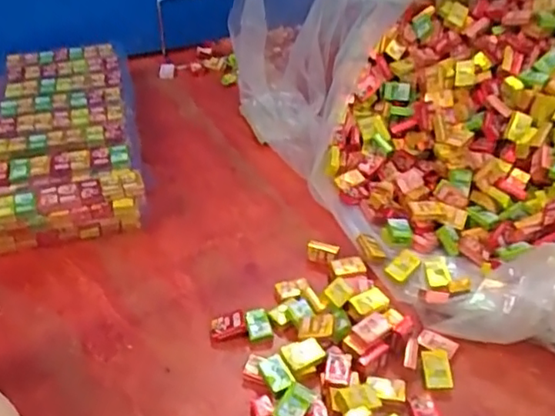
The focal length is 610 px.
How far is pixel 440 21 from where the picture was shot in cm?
60.8

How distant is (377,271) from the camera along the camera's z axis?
1.570 ft

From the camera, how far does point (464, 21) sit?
615mm

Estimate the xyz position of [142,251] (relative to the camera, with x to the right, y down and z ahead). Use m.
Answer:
(-0.113, 0.036, 0.510)

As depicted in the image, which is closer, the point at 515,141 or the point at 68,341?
the point at 68,341

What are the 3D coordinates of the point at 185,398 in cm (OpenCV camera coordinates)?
(-6.0, 12.4, 39.5)

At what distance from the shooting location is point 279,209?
56.3cm

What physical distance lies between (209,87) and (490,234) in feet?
1.271

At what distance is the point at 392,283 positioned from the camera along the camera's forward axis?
470 millimetres

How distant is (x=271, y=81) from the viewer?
0.663 metres

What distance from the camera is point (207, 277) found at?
0.487 metres

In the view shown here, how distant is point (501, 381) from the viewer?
41.0 cm

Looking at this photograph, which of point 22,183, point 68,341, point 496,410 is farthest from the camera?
point 22,183

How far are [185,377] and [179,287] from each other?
0.282ft

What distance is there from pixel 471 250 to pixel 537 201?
0.075 meters

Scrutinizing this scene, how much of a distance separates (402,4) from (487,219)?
239 millimetres

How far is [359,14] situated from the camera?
626 millimetres

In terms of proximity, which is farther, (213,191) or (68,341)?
(213,191)

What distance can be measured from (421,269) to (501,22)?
0.287 metres

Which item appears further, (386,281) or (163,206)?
(163,206)

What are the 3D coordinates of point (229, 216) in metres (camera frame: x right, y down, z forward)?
(-0.043, 0.008, 0.546)

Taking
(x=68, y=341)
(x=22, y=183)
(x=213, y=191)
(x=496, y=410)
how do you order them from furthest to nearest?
(x=213, y=191) → (x=22, y=183) → (x=68, y=341) → (x=496, y=410)

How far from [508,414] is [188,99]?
0.489 meters
